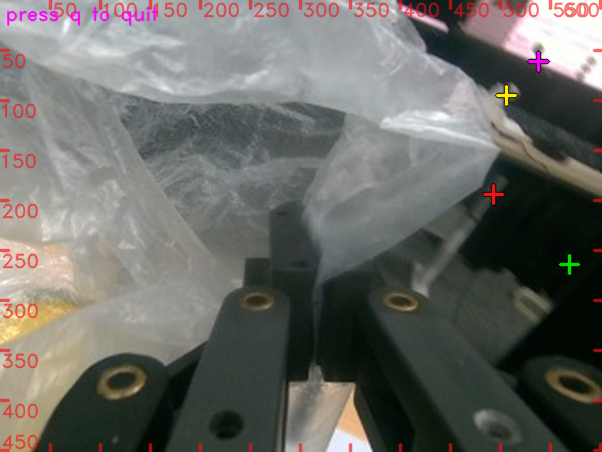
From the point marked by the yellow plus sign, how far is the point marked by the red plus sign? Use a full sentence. Taking depth into account, the point marked by the yellow plus sign and the point marked by the red plus sign are 42.7 centimetres apart.
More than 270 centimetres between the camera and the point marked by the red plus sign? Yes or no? No.
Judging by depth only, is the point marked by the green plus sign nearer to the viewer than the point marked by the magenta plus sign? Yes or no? No.
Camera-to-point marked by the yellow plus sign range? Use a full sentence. From where the picture was taken, the point marked by the yellow plus sign is about 107.7 centimetres away.
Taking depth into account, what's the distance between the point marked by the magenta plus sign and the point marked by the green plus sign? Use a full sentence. The distance separating the point marked by the magenta plus sign and the point marked by the green plus sign is roughly 71.2 centimetres.
